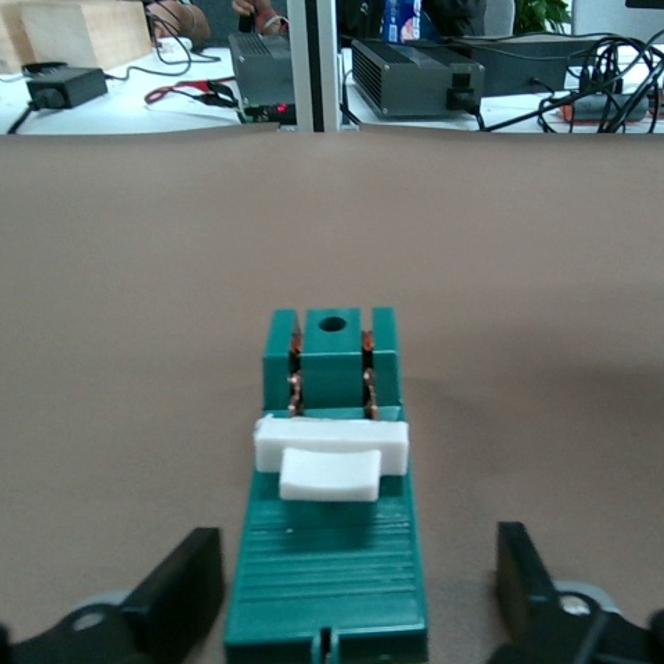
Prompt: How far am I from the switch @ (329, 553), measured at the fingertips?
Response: The fingertips are 47 millimetres from the switch @ (329, 553).

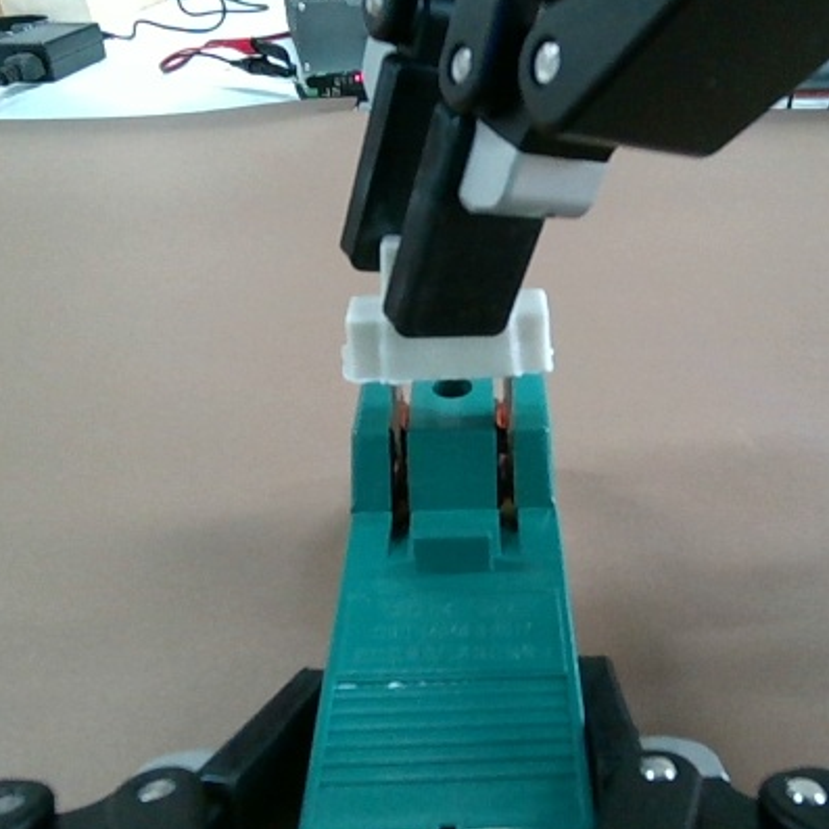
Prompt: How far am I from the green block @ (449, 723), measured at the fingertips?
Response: The fingertips are 46 millimetres from the green block @ (449, 723).

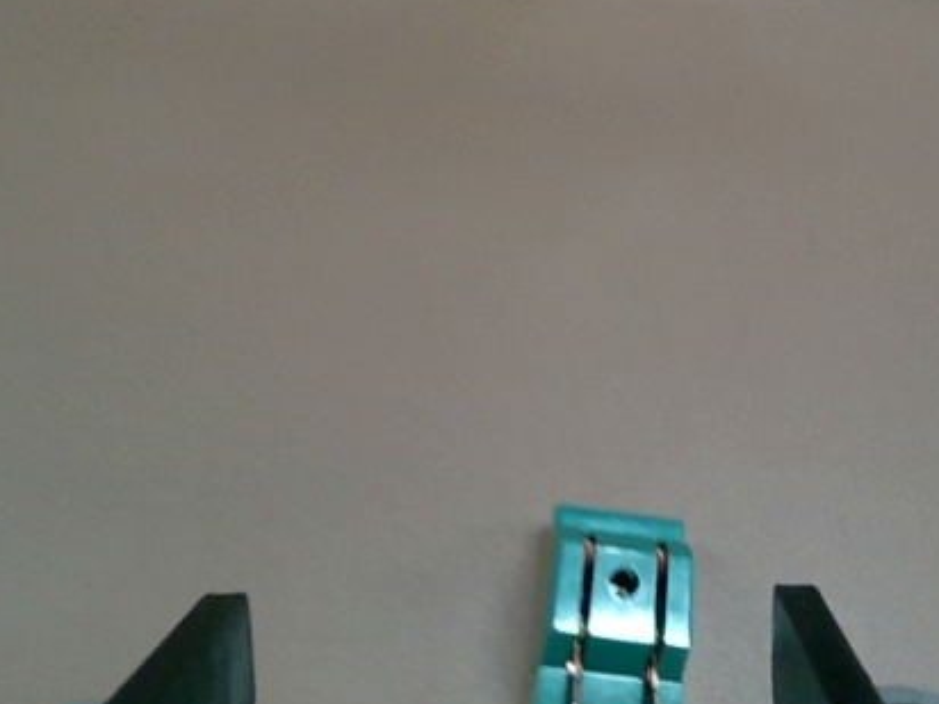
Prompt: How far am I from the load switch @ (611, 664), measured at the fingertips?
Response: The fingertips are 100 millimetres from the load switch @ (611, 664).

